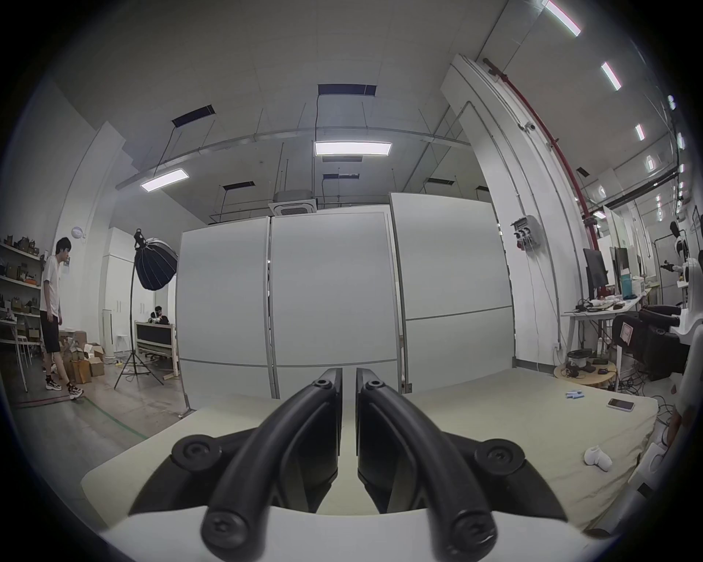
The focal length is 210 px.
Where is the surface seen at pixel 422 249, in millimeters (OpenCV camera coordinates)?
(590, -270, 1649)

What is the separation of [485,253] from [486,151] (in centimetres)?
203.9

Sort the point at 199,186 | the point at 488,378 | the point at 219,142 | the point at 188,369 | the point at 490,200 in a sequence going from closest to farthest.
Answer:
1. the point at 488,378
2. the point at 188,369
3. the point at 219,142
4. the point at 199,186
5. the point at 490,200

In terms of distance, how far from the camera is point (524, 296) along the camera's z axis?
6.693 feet

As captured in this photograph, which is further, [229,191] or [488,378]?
[229,191]

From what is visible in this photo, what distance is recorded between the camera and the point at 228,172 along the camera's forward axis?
5.333 metres

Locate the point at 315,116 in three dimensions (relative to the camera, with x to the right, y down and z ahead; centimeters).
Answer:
(-84.8, -385.3, 378.3)

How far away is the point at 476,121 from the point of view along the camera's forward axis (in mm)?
2341

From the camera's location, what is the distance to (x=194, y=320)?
1446 millimetres

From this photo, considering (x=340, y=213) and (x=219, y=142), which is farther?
(x=219, y=142)

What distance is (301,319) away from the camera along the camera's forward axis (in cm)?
151.7

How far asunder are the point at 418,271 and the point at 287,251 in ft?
3.464

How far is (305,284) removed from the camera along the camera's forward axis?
156.2 centimetres

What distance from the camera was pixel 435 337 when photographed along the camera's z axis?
5.037 ft

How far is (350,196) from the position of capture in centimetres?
778.5

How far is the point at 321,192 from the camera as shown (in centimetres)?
727.5

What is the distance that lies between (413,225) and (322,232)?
76.7 centimetres

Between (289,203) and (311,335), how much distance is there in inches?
143.67

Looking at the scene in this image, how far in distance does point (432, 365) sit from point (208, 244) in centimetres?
216.3

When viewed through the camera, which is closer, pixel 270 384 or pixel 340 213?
pixel 270 384

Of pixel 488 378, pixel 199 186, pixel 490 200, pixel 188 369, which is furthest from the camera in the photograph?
pixel 490 200

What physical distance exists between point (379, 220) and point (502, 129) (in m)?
2.504

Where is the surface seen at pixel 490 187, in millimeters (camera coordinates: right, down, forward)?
(2097, -1426, 2490)
